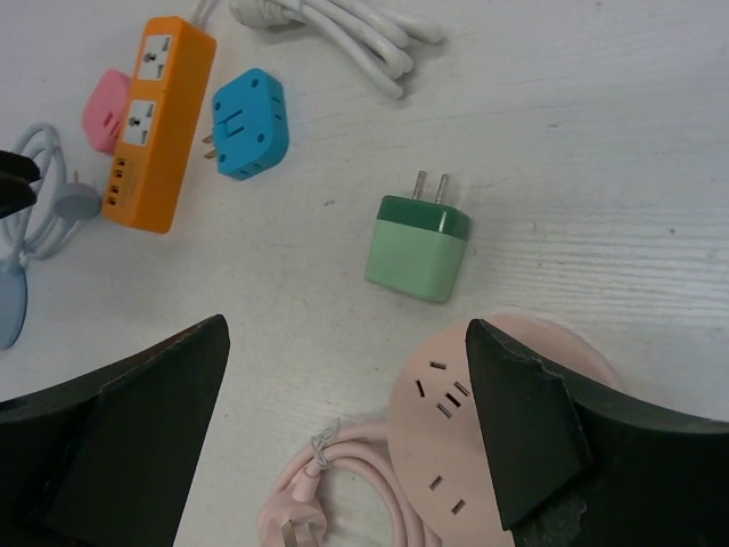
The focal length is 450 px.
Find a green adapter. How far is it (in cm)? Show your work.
Location: (422, 236)
Endpoints: (375, 222), (465, 245)
Span in pixels = sqrt((465 - 375)**2 + (245 - 222)**2) = 93 px
True span ~ 4.5 cm
Distance = focal length * true span / span in pixels = 450 * 4.5 / 93 = 21.8 cm
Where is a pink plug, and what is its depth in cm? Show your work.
Location: (105, 107)
Endpoints: (93, 148), (118, 72)
Span in pixels = sqrt((118 - 93)**2 + (148 - 72)**2) = 80 px
True span ~ 7.0 cm
Distance = focal length * true span / span in pixels = 450 * 7.0 / 80 = 39.4 cm
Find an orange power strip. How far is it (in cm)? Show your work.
Location: (175, 56)
Endpoints: (125, 114), (194, 132)
Span in pixels = sqrt((194 - 125)**2 + (132 - 114)**2) = 71 px
True span ~ 5.5 cm
Distance = focal length * true span / span in pixels = 450 * 5.5 / 71 = 34.9 cm
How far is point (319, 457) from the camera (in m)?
0.23
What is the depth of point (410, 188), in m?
0.24
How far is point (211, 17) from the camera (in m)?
0.35
